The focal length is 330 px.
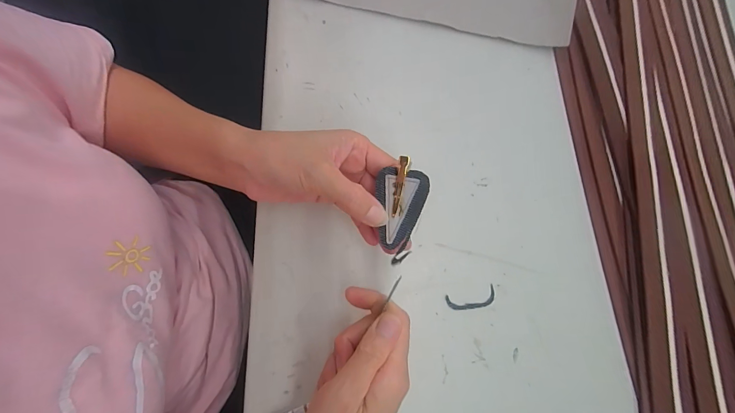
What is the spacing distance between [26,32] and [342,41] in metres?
0.243

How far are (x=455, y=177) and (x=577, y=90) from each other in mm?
156

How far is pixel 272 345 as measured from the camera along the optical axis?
0.287 m

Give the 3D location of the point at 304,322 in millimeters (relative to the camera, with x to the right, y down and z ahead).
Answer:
(-55, 101, 290)

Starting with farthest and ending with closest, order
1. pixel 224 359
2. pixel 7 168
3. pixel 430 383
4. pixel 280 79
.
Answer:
pixel 224 359, pixel 280 79, pixel 430 383, pixel 7 168

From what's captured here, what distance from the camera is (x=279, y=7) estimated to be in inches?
13.58

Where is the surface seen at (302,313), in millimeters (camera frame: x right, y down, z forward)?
(-57, 94, 291)

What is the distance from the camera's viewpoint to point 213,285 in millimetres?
370

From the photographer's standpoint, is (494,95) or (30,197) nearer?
(30,197)

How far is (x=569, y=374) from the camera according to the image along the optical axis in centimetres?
29.1

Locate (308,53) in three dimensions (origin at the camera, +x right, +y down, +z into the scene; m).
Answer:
(-0.060, -0.156, 0.337)

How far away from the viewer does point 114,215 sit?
0.761 feet

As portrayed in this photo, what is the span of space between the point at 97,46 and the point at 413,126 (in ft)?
0.958

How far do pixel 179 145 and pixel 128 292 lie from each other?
121 mm

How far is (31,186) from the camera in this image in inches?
7.56

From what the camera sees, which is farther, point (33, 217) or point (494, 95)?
point (494, 95)

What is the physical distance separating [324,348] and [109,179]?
21.1 cm

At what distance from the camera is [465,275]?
0.986 ft

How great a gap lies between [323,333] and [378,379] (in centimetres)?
8.9

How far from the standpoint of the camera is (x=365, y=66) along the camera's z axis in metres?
0.338

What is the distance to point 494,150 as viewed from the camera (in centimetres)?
33.0

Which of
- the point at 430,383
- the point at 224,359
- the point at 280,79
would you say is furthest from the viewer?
the point at 224,359

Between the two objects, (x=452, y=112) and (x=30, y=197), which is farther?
(x=452, y=112)
